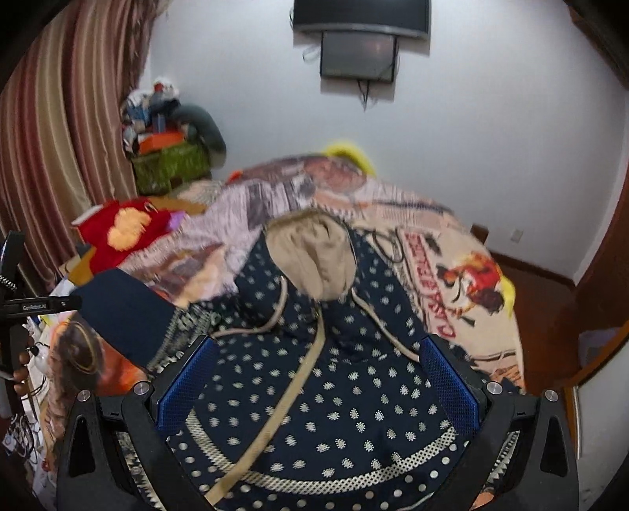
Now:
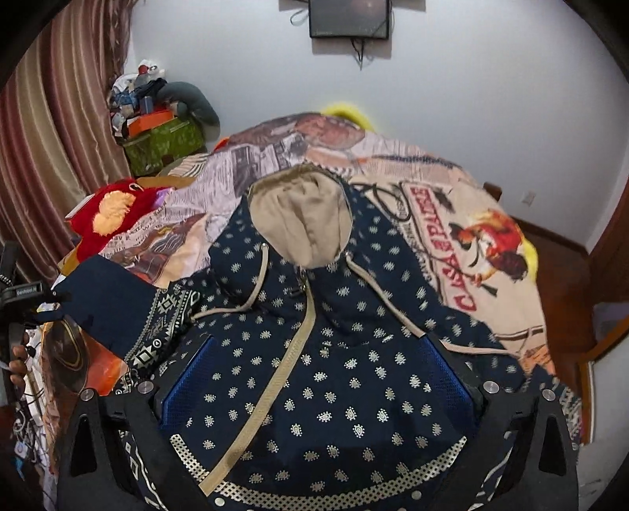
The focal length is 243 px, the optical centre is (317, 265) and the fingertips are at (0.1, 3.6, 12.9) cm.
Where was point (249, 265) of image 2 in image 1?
[270, 294]
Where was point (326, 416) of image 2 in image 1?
[335, 415]
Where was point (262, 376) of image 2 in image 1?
[280, 385]
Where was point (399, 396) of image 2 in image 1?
[391, 401]
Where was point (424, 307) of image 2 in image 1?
[412, 334]
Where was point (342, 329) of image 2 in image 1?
[348, 349]
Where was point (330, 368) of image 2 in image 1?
[336, 379]
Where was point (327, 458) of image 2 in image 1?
[335, 449]
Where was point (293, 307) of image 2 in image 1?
[305, 331]
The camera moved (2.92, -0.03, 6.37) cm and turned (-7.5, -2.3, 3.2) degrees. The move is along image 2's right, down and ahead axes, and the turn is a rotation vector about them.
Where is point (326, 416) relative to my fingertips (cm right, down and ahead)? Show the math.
Same point in image 1: (335, 415)
Lens distortion: too large to triangulate
Depth ≈ 18.1 cm
Right of the camera ≈ 0.8 cm
Down from the camera ≈ 13.1 cm
Offset = (right, down, depth) − fingertips = (0.8, 13.1, 18.1) − (0.1, 3.6, 12.9) = (0.7, 9.5, 5.2) cm
Between the fingers? no
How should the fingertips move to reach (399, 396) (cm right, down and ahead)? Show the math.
Same point in image 1: (391, 401)
Lens distortion: too large to triangulate
Depth ≈ 18.5 cm
Right of the camera ≈ 7.3 cm
Down from the camera ≈ 11.7 cm
Offset = (right, down, depth) − fingertips = (7.3, 11.7, 18.5) − (0.1, 3.6, 12.9) = (7.2, 8.1, 5.6) cm
Between the fingers? no
